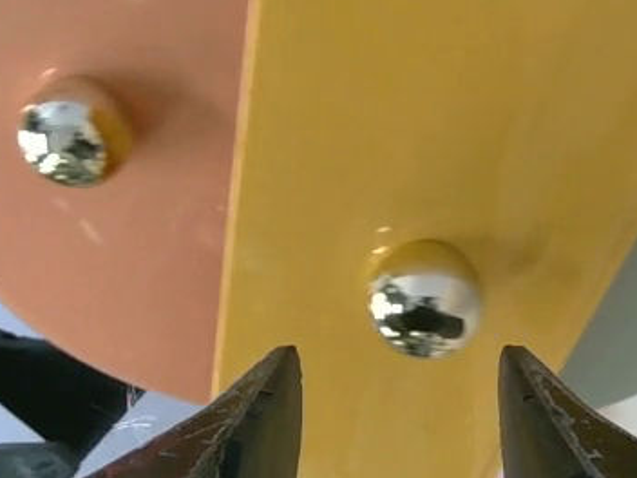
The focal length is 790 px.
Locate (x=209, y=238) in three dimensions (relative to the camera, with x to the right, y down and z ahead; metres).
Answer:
(-0.026, 0.000, 0.195)

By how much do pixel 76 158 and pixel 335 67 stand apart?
66 millimetres

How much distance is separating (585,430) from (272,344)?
0.09 m

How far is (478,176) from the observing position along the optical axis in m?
0.14

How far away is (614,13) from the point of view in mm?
118

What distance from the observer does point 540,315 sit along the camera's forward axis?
160 mm

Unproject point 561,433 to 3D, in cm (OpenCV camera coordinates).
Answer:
(3.1, 2.4, 9.4)

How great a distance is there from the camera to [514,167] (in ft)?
0.45

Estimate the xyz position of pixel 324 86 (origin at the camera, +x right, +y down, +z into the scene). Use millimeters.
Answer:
(2, -26, 133)

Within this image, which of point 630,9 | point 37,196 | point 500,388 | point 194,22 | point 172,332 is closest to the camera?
point 630,9

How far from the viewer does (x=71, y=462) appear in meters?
0.27

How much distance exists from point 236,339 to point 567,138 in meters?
0.08

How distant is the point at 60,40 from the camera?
16.6 centimetres

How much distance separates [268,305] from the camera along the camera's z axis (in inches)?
6.56

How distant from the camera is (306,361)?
175 millimetres

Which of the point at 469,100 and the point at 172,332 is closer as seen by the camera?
the point at 469,100

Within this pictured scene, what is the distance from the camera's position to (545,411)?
0.338 feet

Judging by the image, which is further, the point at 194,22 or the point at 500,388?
the point at 194,22

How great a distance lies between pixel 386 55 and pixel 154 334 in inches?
4.79

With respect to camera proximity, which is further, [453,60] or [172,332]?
[172,332]

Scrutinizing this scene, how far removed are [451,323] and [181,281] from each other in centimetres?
8.5

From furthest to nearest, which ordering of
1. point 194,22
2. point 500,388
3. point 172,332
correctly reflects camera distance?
point 172,332
point 194,22
point 500,388

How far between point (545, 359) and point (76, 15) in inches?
4.78
